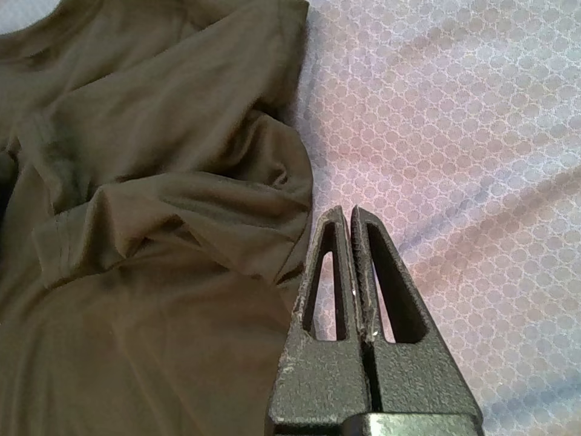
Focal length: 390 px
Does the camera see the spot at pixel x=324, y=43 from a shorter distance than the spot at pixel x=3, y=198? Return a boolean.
True
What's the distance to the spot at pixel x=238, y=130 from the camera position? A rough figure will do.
22 cm.
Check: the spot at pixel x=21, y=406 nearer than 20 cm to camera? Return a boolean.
False
